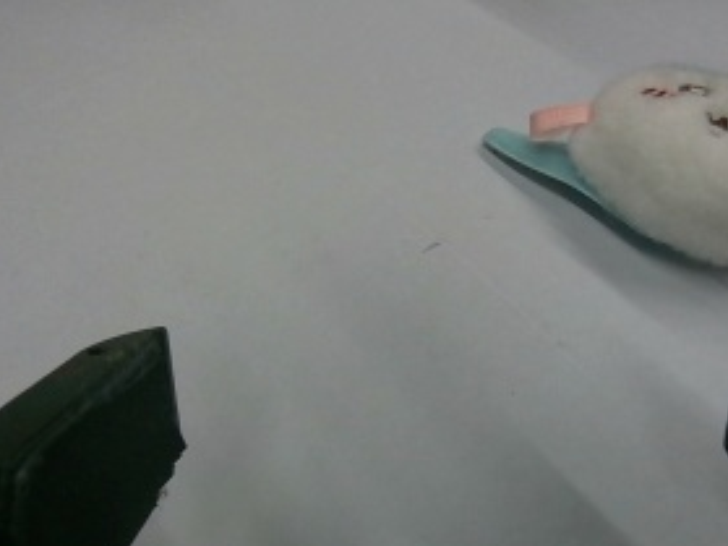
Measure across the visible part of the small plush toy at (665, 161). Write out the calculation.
Real span ~ 4.3 cm
Edge pixels: (631, 225), (714, 74)
Apparent span = sqrt((714 - 631)**2 + (225 - 74)**2) = 172 px
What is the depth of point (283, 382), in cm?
13.0
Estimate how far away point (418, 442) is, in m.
0.12
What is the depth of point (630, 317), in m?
0.14
